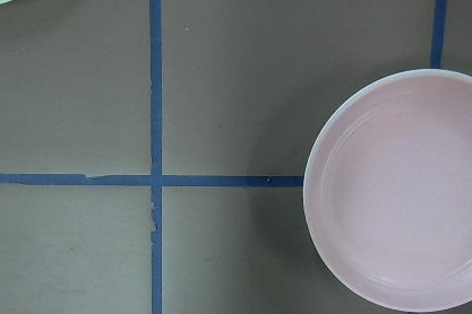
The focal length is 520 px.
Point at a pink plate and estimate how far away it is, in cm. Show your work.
Pixel: (423, 180)
Edges: (385, 78), (461, 303)
Span in the image = sqrt((461 - 385)^2 + (303 - 78)^2) = 237 px
Real span: about 21.1 cm
Distance from the camera = focal length * real span / span in the image = 520 * 21.1 / 237 = 46.3 cm
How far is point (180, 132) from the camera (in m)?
0.473
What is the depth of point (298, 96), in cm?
46.5
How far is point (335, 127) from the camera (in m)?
0.445
